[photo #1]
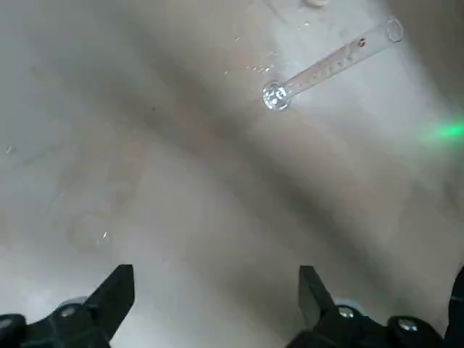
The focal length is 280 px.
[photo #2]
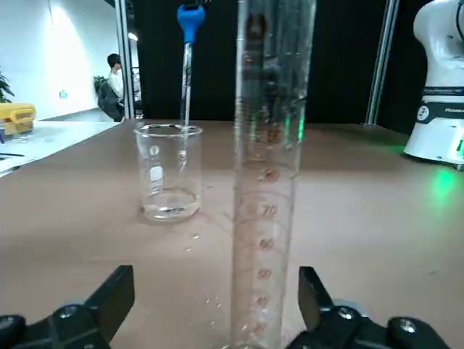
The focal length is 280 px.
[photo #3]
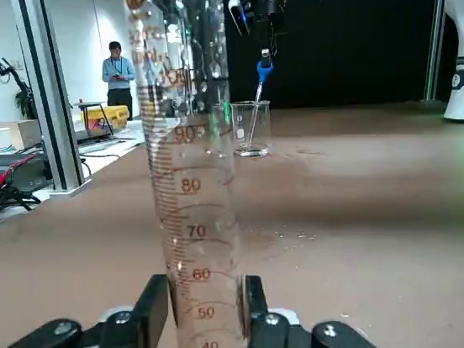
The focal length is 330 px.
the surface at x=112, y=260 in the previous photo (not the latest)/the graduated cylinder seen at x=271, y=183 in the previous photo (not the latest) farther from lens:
The surface at x=112, y=260 in the previous photo (not the latest)
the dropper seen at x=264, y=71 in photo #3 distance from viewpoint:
0.725m
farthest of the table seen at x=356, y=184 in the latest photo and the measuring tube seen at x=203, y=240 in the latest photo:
The table
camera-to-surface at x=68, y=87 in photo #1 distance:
0.384m
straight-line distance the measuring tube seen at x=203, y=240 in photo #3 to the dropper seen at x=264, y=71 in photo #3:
0.667m
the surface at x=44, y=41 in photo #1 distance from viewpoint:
0.375m
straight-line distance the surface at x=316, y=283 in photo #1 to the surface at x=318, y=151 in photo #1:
0.493m
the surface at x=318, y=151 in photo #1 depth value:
0.581m
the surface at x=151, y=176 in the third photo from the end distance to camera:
0.426m
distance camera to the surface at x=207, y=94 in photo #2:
1.307m
